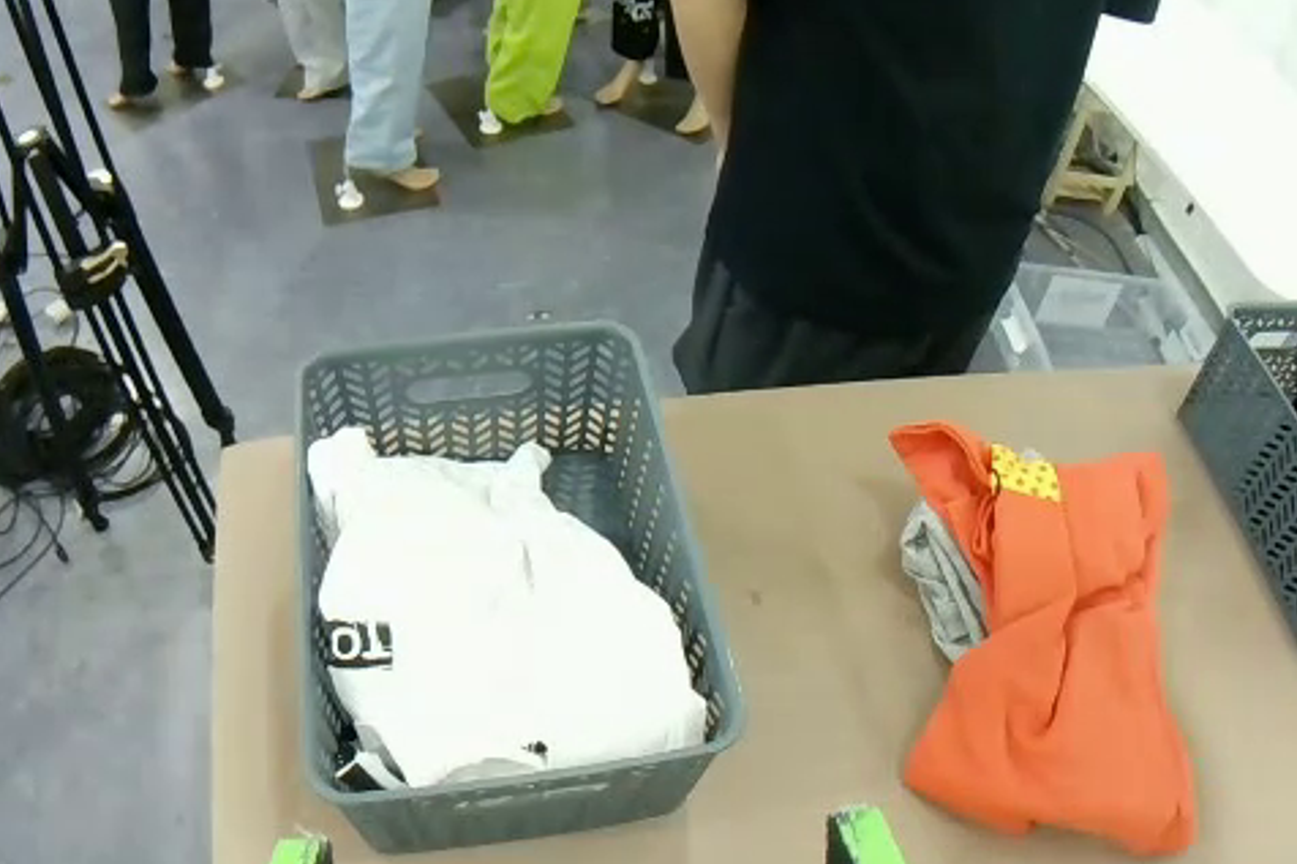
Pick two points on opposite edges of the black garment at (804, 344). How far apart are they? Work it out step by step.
True size ≈ 26.8 cm
Edge pixels: (694, 320), (931, 372)
Size in the image = √((931 − 694)² + (372 − 320)²) = 243 px
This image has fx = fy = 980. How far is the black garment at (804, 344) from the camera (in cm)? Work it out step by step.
Distance = focal length × true size / size in the image = 980 × 26.8 / 243 = 108.1 cm
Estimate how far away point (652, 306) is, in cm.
210.2
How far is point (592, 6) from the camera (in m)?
2.86
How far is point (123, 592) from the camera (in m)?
1.65
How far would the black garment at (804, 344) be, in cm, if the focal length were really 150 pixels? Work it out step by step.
Distance = focal length × true size / size in the image = 150 × 26.8 / 243 = 16.5 cm
